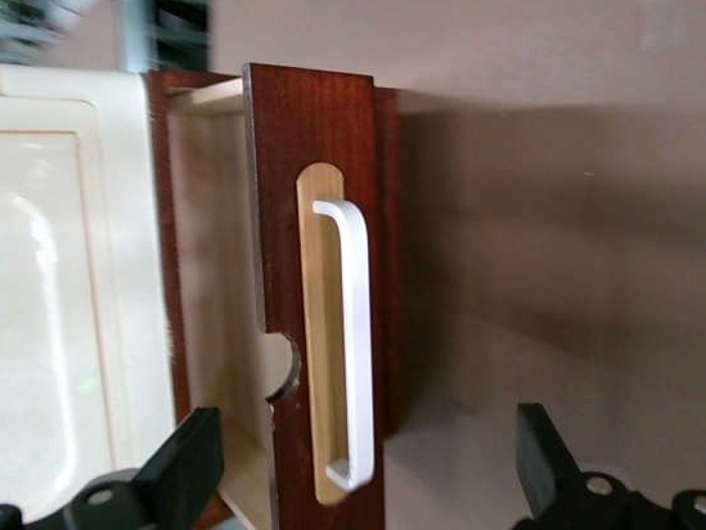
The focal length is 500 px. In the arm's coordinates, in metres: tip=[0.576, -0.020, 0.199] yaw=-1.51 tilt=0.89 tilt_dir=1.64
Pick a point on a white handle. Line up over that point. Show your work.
White handle: pixel (351, 472)
Going straight down, the gripper lands at: (646, 279)
Offset right in the picture ≈ -0.090 m
Offset up in the picture ≈ -0.105 m
Picture right, in the arm's axes = (cos(yaw), sin(yaw)) = (cos(-1.51), sin(-1.51)) = (0.061, -0.998)
Picture up, in the arm's axes = (-sin(yaw), cos(yaw)) = (0.998, 0.061)
Move = offset right × picture right + offset up × picture up = -0.090 × (0.061, -0.998) + (-0.105) × (0.998, 0.061) = (-0.110, 0.083) m
Target = tip + move = (0.576, -0.020) + (-0.110, 0.083) = (0.466, 0.063) m
Length of the move = √((-0.110)² + 0.083²) = 0.138 m
Lined up before moving (within 0.02 m)? 0.138 ≥ 0.02, so no
